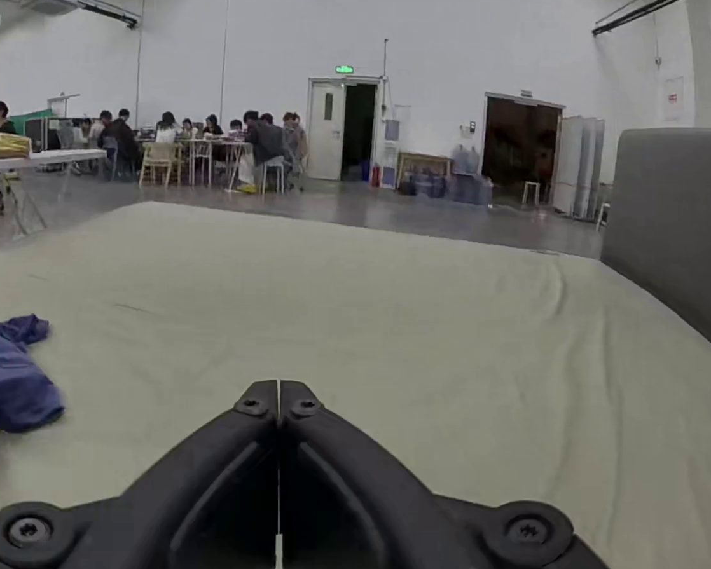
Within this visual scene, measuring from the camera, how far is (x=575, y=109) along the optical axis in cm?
587.4

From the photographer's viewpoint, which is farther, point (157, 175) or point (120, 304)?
point (157, 175)

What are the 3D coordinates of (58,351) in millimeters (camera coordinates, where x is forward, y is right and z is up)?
(402, -421, -119)

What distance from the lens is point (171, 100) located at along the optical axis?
262.83 inches

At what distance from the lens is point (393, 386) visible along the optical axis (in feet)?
1.619

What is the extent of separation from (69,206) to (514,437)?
15.114 feet

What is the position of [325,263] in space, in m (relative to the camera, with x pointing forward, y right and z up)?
(0.938, -0.078, 0.054)

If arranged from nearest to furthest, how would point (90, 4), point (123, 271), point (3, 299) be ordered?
point (3, 299) < point (123, 271) < point (90, 4)

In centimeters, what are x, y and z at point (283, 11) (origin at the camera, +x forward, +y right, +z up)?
(579.6, -121.3, 552.2)

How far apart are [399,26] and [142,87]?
20.032ft

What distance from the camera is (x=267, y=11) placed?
5.817 meters

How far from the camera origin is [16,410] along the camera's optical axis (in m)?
0.261

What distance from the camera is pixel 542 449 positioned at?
1.278 ft

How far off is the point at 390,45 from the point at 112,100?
691.1 cm

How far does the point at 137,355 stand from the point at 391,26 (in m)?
7.386

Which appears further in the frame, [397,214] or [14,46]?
[14,46]

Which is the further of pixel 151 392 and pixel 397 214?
pixel 397 214

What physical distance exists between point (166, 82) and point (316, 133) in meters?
3.832

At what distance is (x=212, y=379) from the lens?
1.463 feet

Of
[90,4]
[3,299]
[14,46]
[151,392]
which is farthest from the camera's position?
[14,46]

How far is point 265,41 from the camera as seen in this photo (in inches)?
239.22

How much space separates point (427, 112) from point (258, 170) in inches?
143.11

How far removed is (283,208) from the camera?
13.968 feet
